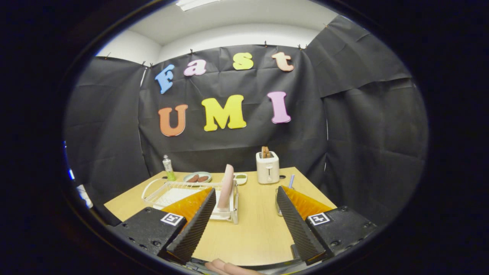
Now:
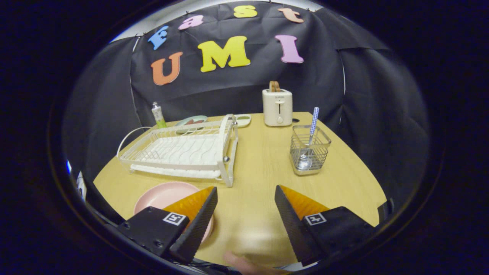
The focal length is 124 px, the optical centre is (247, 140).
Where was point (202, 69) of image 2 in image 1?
[205, 128]
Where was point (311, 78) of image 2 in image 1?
[297, 134]
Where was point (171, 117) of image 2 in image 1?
[178, 168]
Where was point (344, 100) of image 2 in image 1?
[327, 148]
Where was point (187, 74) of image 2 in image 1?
[192, 130]
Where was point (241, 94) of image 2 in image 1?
[238, 154]
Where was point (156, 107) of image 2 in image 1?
[166, 160]
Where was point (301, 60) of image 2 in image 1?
[288, 119]
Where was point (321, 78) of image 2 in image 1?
[306, 133]
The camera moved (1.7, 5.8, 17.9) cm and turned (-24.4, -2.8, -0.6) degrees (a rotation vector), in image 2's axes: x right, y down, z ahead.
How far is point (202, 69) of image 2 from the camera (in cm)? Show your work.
In image 1: (205, 128)
Lens distortion: too large to triangulate
Depth by eye ≈ 66.4 cm
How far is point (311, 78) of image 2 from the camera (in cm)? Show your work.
In image 1: (297, 134)
Lens distortion: too large to triangulate
Depth by eye ≈ 67.1 cm
